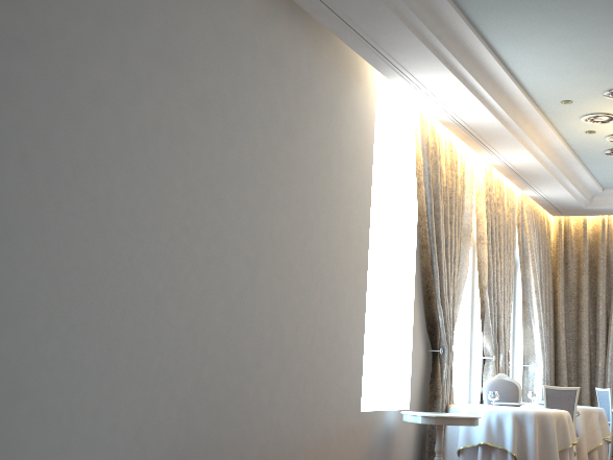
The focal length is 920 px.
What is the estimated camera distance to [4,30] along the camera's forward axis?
4.94m

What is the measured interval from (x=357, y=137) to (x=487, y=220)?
167 inches

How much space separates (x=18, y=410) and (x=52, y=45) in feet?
6.62

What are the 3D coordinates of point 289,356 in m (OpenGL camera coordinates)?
(-0.14, -1.05, -7.74)

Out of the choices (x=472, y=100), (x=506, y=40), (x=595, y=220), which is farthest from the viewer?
(x=595, y=220)

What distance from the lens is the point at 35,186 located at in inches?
202

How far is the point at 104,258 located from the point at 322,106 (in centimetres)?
332

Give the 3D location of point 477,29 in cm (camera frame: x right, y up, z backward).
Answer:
(158, 185, -845)

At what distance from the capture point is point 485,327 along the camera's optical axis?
12.6 metres

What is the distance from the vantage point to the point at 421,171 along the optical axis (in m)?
10.5

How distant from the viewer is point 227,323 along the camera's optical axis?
689 centimetres

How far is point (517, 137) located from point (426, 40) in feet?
11.2

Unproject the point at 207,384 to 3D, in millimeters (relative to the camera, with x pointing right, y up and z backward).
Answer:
(-699, -1098, -6640)

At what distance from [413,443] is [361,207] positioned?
297 cm

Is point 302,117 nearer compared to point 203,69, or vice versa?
point 203,69

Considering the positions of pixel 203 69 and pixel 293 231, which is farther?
pixel 293 231

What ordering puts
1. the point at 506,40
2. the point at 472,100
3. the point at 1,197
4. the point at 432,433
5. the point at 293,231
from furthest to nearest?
1. the point at 432,433
2. the point at 472,100
3. the point at 506,40
4. the point at 293,231
5. the point at 1,197

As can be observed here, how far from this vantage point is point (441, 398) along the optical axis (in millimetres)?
10511

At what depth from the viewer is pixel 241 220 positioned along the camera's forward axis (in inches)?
279

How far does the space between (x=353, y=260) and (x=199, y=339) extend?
2739 mm

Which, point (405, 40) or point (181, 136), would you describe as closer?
point (181, 136)

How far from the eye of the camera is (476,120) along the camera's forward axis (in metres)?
10.5

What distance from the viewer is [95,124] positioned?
18.3 ft
